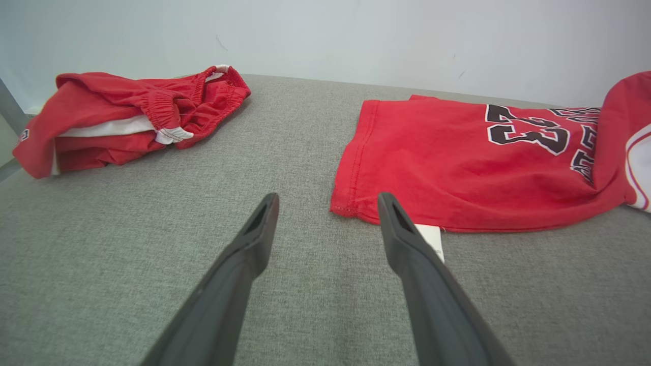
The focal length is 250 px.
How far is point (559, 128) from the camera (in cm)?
24.8
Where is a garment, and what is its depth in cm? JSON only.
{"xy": [112, 117], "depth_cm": 19.0}
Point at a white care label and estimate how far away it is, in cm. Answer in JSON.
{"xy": [433, 230], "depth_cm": 17.3}
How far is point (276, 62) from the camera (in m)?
0.579
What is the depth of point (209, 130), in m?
0.243
